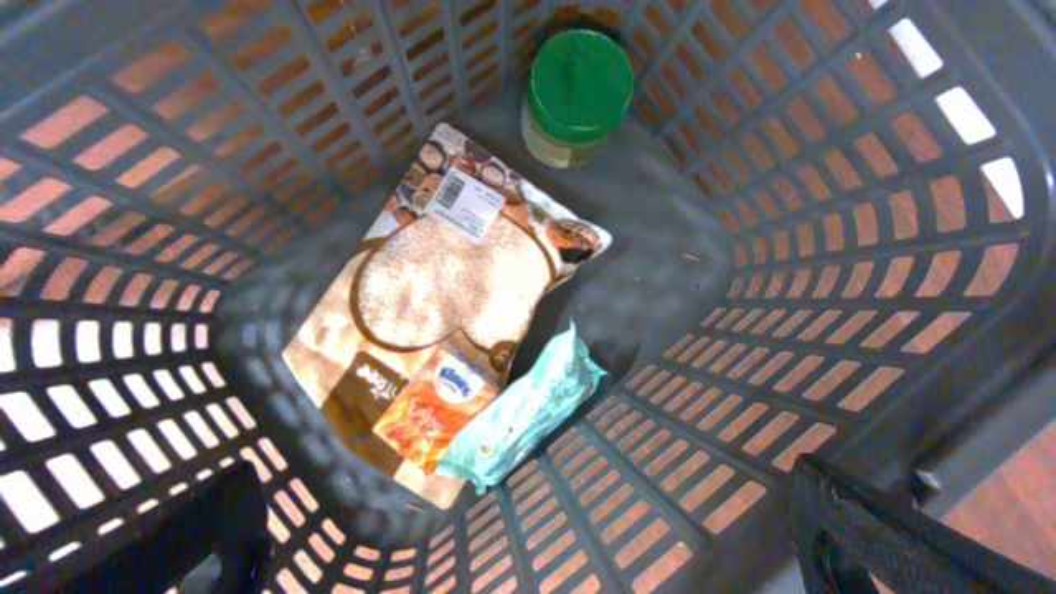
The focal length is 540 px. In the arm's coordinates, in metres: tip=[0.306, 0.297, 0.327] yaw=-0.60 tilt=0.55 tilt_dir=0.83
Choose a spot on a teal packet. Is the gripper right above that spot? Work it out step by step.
Teal packet: at (540, 398)
Spot straight below the gripper: (492, 382)
Offset right in the image ~ 0.030 m
Offset up in the image ~ -0.009 m
Image right, in the arm's axes = (cos(yaw), sin(yaw)) = (cos(-0.60), sin(-0.60)) = (0.825, -0.565)
Image up, in the arm's axes = (-sin(yaw), cos(yaw)) = (0.565, 0.825)
Move = offset right * image right + offset up * image up = 0.030 * (0.825, -0.565) + (-0.009) * (0.565, 0.825) = (0.020, -0.024) m
Target = tip + move = (0.306, 0.297) + (0.020, -0.024) = (0.326, 0.273) m
Length of the move = sqrt(0.020**2 + (-0.024)**2) = 0.031 m
Lined up (within 0.02 m)? 0.031 >= 0.02, so no
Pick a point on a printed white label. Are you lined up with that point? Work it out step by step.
Printed white label: at (467, 203)
Spot straight below the gripper: (492, 382)
Offset right in the image ~ -0.021 m
Offset up in the image ~ 0.128 m
Image right, in the arm's axes = (cos(yaw), sin(yaw)) = (cos(-0.60), sin(-0.60)) = (0.825, -0.565)
Image up, in the arm's axes = (-sin(yaw), cos(yaw)) = (0.565, 0.825)
Move = offset right * image right + offset up * image up = -0.021 * (0.825, -0.565) + 0.128 * (0.565, 0.825) = (0.055, 0.117) m
Target = tip + move = (0.306, 0.297) + (0.055, 0.117) = (0.361, 0.414) m
Length of the move = sqrt(0.055**2 + 0.117**2) = 0.129 m
Lined up (within 0.02 m)? 0.129 >= 0.02, so no
